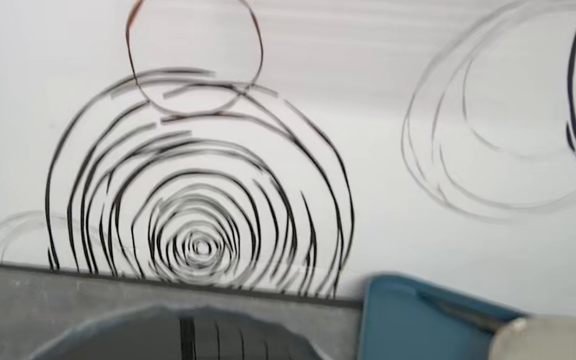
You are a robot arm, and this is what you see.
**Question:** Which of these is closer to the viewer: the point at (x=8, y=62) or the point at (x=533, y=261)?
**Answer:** the point at (x=8, y=62)

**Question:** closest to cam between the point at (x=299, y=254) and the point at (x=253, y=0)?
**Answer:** the point at (x=253, y=0)

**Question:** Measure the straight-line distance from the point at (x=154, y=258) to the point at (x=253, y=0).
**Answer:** roughly 26.0 cm

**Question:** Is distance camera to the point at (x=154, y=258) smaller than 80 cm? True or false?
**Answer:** true

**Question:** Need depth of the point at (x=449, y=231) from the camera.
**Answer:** roughly 46.1 cm

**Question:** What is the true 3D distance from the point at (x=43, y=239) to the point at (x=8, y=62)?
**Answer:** roughly 17.6 cm

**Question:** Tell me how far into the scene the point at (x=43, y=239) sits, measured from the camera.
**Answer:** roughly 40.0 cm

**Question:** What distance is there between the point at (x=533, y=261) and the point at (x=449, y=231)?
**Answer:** roughly 8.8 cm

